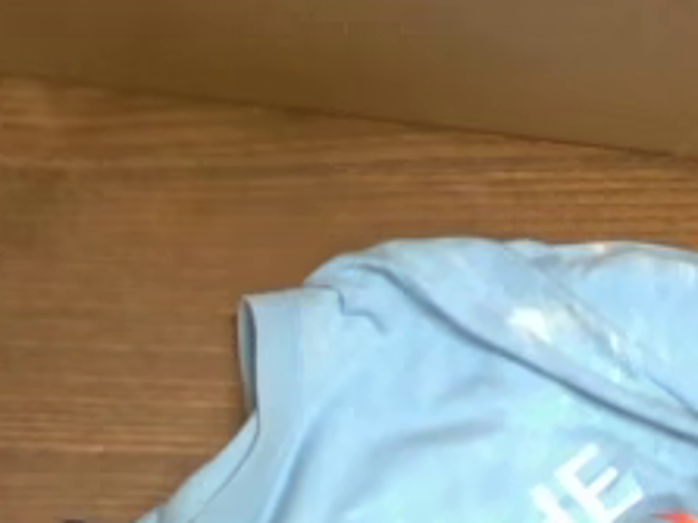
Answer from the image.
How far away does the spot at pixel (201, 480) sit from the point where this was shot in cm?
41.2 cm

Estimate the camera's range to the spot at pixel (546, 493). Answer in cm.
41.9 cm

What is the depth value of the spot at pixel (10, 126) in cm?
47.8 cm

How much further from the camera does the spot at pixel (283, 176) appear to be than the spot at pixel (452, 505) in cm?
6.5 cm

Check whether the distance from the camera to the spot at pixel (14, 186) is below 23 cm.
no

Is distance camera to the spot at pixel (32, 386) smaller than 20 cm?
no

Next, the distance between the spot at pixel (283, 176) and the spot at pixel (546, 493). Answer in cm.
18.3 cm

